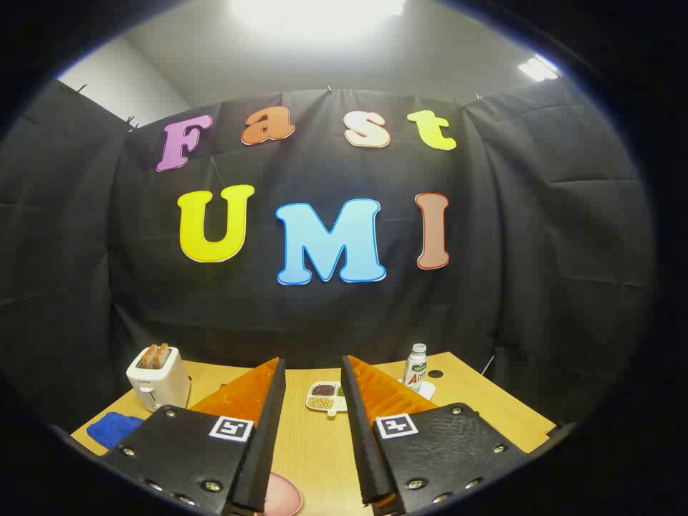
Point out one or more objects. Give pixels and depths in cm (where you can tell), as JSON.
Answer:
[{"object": "wooden table", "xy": [309, 444]}, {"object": "blue cloth", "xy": [114, 428]}, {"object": "white bottle", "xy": [416, 367], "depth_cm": 54.7}, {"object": "pink plate", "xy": [282, 495]}, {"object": "white toaster", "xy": [159, 377], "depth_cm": 33.5}]

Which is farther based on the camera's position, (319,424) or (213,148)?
(213,148)

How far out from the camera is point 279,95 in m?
0.80

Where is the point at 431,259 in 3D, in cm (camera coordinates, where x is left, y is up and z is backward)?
(-32.5, -0.5, -82.7)

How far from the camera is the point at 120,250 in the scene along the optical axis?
65.3 cm

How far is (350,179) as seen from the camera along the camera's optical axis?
0.79 metres

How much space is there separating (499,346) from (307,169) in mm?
1096

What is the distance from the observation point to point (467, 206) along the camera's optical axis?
87.0cm

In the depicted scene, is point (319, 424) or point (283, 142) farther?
point (283, 142)

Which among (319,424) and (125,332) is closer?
(319,424)

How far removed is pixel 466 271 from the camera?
84.9 cm

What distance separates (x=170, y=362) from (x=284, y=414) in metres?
0.33

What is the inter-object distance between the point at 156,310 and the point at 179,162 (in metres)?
0.71

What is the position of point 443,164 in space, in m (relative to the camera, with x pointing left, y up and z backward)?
(-0.442, 0.461, -0.877)

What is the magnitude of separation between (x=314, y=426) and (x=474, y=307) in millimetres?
753

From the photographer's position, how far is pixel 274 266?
0.73 metres

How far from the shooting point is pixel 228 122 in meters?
0.76

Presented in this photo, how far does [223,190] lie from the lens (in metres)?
0.73
